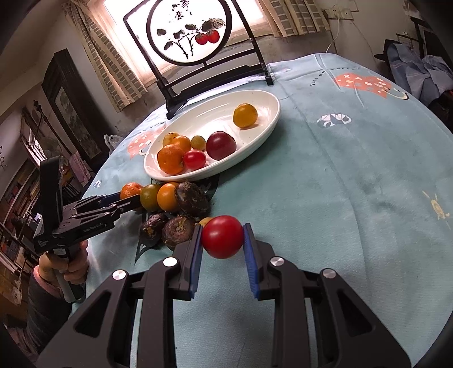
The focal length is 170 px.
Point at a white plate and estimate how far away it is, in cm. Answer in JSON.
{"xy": [213, 115], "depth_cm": 36.1}
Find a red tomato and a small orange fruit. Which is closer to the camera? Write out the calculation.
Red tomato: pixel (222, 235), depth ≈ 10.6 cm
Small orange fruit: pixel (170, 156), depth ≈ 24.2 cm
Depths: 10.6 < 24.2
Answer: red tomato
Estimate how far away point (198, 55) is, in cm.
43.8
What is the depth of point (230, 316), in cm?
10.7
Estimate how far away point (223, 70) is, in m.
0.985
